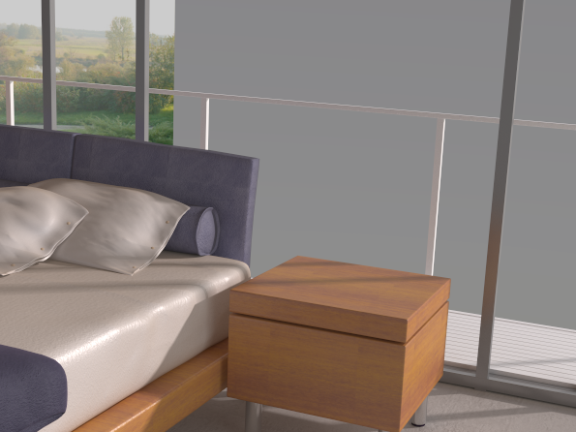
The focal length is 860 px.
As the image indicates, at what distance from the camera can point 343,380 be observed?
2787 millimetres

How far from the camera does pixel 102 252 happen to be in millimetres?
3123

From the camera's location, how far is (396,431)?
2738 mm

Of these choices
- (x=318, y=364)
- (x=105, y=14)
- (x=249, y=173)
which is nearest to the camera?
(x=318, y=364)

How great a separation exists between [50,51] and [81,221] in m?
1.28

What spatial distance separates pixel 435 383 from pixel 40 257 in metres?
1.49

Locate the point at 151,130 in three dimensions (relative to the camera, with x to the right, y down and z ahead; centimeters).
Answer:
(-375, -236, 2411)

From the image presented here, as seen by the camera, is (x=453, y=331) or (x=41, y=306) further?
(x=453, y=331)

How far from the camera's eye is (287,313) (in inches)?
112

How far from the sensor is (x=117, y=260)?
3106 millimetres

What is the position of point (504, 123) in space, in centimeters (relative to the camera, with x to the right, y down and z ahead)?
(85, -36, 333)

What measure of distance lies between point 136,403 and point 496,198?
1.64 m

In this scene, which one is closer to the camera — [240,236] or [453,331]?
[240,236]

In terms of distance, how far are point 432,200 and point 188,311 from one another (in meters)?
1.84

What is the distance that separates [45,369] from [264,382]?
2.97 ft

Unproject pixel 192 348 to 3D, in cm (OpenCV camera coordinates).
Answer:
(-32, 44, 291)

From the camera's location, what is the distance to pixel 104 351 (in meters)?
2.46

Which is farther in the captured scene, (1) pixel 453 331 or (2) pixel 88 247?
(1) pixel 453 331

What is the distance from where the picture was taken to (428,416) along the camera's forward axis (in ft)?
10.8

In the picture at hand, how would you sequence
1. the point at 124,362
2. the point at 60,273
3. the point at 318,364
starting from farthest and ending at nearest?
the point at 60,273
the point at 318,364
the point at 124,362

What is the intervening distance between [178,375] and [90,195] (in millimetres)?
901

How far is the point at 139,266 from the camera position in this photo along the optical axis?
3.08m

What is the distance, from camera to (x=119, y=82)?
23.5m
